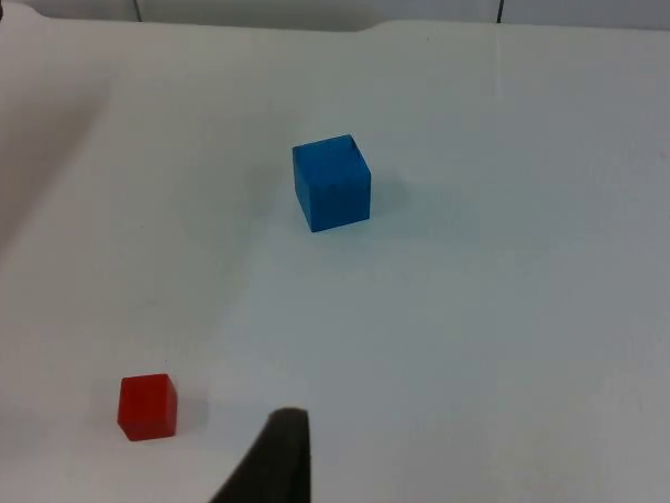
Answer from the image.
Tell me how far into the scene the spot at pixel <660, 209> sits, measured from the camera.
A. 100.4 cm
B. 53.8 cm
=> B. 53.8 cm
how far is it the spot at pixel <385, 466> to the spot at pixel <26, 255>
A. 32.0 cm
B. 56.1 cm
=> A. 32.0 cm
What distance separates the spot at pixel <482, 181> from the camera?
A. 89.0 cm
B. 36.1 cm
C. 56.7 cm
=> C. 56.7 cm
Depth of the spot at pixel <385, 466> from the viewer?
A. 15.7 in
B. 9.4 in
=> A. 15.7 in
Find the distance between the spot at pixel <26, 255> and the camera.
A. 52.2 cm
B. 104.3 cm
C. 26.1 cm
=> A. 52.2 cm
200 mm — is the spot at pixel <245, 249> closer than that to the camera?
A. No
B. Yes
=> A. No
